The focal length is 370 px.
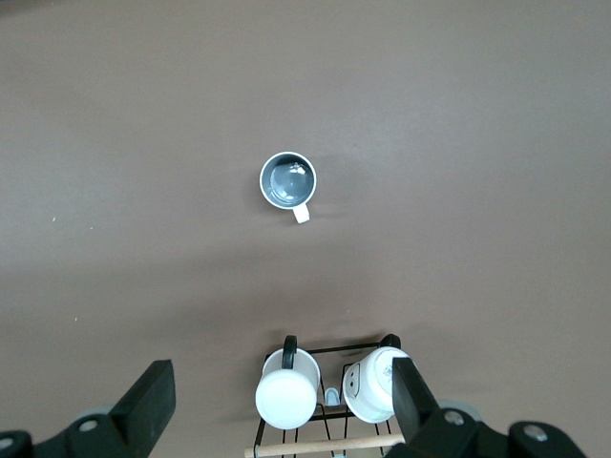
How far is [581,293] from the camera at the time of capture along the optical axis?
63.2 cm

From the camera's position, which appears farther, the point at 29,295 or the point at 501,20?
the point at 29,295

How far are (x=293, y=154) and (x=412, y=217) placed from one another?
9.27 inches

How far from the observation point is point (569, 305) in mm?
635

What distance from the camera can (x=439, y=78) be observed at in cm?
59.8

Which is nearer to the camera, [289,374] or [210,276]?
[289,374]

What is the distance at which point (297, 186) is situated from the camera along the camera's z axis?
2.034 ft

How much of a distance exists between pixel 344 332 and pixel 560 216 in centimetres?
41.9

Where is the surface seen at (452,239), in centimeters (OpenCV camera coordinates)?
(24.7, 1.6, 62.9)

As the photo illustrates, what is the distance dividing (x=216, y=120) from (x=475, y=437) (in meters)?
0.608

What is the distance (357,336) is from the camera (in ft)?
2.156

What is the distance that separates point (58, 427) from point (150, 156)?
54.9 cm

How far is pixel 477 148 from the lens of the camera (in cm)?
60.9

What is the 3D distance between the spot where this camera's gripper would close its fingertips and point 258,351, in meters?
0.534

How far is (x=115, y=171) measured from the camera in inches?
25.02

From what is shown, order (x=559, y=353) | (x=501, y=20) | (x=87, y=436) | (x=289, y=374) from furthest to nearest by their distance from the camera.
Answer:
(x=559, y=353) → (x=501, y=20) → (x=289, y=374) → (x=87, y=436)

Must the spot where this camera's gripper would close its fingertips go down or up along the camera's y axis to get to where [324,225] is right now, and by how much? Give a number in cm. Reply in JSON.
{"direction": "up", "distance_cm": 6.8}

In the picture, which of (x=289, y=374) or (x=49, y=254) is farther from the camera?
(x=49, y=254)

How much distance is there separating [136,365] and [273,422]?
0.311m

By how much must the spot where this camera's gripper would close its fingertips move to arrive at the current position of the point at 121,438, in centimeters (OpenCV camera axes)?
(-4.4, 0.2, -5.6)

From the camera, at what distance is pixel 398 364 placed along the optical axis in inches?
5.51

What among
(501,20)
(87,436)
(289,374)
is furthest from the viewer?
(501,20)

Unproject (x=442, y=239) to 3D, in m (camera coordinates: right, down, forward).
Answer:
(0.230, 0.015, 0.630)

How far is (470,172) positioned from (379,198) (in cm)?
15.7

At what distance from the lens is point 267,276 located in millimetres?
649

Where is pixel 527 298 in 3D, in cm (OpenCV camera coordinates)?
(38.1, 11.8, 63.7)

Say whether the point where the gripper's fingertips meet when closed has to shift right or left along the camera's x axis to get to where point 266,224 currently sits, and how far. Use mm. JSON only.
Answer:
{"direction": "left", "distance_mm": 60}
